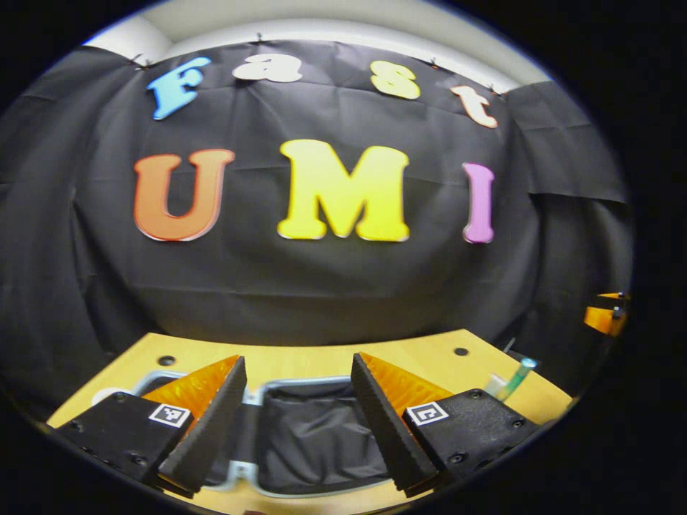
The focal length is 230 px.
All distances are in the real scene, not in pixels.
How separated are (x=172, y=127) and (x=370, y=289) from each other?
2.657 ft

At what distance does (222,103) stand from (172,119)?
0.567 ft

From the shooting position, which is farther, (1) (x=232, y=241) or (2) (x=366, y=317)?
(2) (x=366, y=317)

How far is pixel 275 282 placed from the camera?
54.7 cm

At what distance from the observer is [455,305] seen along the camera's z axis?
0.673m

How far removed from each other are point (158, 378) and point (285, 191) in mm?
554

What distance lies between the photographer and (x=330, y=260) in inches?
22.25

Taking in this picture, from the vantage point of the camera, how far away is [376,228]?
1.897 feet

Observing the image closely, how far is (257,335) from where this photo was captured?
1.835ft

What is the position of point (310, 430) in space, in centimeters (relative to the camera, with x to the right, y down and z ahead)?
(-3.7, 32.6, 26.8)

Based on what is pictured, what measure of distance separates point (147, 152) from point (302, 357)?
2.715 ft

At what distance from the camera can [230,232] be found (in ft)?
1.671

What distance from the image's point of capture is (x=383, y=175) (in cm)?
56.4

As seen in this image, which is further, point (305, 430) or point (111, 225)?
point (111, 225)

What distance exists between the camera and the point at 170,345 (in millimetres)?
435

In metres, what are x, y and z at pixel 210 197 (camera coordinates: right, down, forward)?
(-0.332, -0.177, 0.488)

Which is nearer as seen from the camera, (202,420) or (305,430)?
(202,420)
